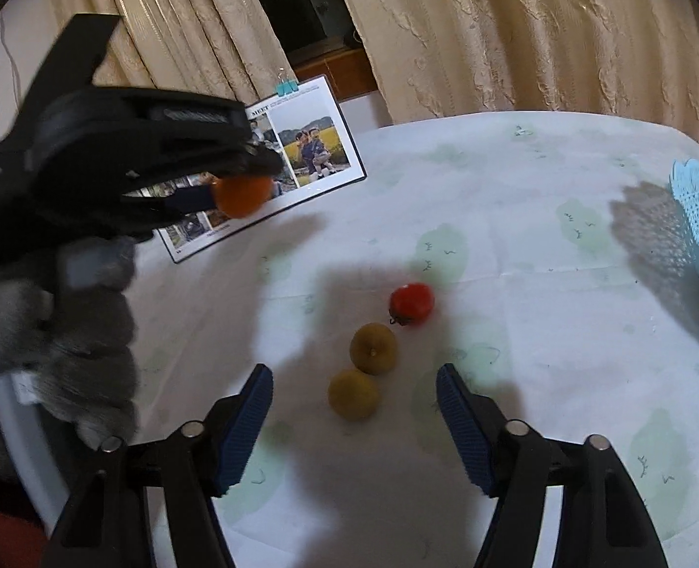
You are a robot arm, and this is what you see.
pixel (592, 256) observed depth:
15.9 cm
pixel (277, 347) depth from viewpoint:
20.4 cm
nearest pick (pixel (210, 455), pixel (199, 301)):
Pixel (210, 455)
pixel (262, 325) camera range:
22.6 cm
